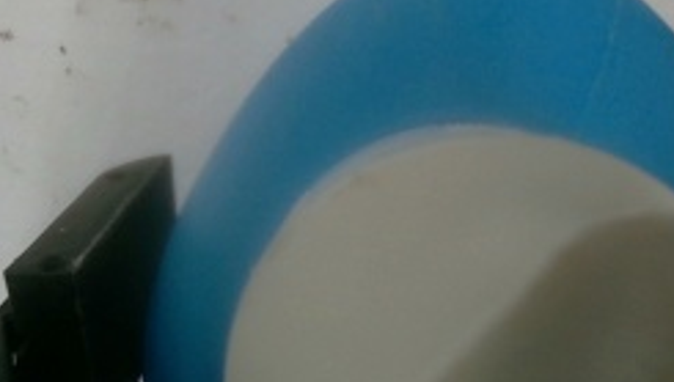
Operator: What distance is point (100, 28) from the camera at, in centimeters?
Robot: It's 21.7 cm away.
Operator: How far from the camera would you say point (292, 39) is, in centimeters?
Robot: 21.5 cm or so.
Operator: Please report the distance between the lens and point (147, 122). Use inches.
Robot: Roughly 8.8 in.
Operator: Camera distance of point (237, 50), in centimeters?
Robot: 21.7 cm.
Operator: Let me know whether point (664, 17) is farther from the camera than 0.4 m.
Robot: no
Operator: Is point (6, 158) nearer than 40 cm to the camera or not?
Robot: yes
